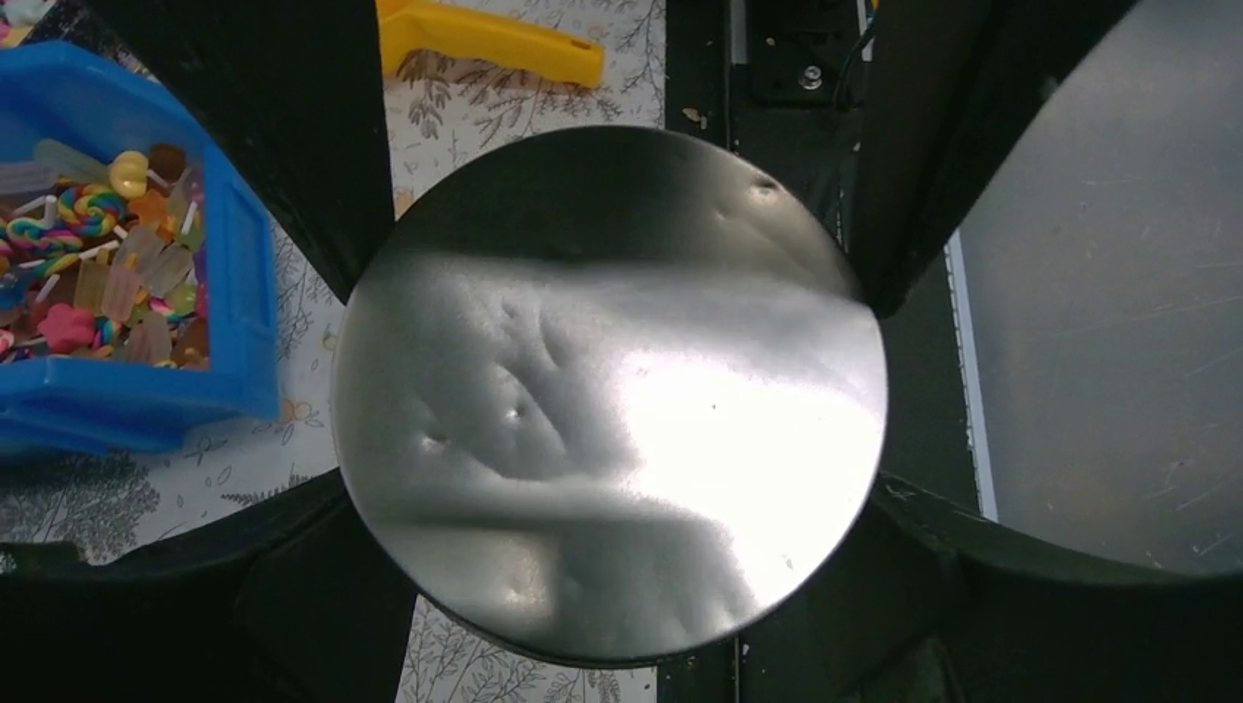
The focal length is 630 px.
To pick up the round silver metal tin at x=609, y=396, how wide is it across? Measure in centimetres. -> ~8 cm
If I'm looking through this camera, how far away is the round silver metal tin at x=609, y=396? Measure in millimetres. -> ~90 mm
